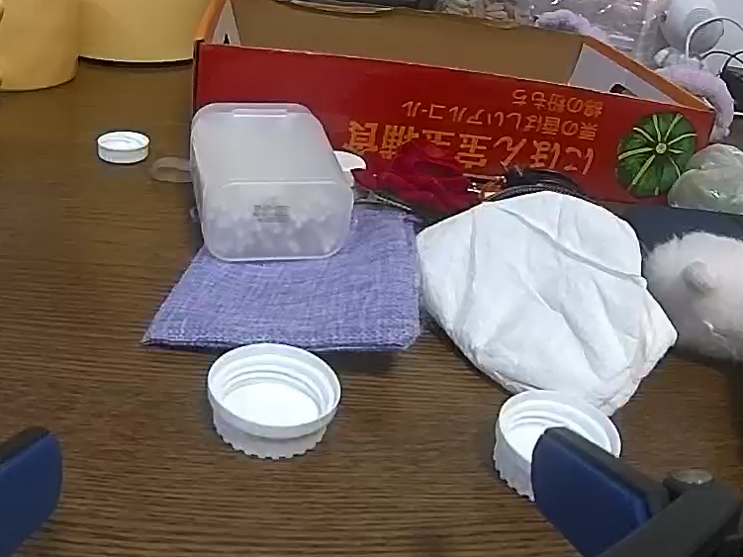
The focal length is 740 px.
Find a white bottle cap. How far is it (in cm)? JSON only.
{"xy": [272, 397], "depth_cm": 22.6}
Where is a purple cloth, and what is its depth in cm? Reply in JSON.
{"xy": [354, 299], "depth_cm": 27.2}
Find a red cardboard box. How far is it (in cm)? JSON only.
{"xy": [388, 75], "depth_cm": 40.1}
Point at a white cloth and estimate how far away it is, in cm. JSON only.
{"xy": [536, 290], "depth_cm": 27.0}
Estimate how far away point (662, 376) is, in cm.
27.8
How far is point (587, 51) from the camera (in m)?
0.609
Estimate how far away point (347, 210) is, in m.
0.321
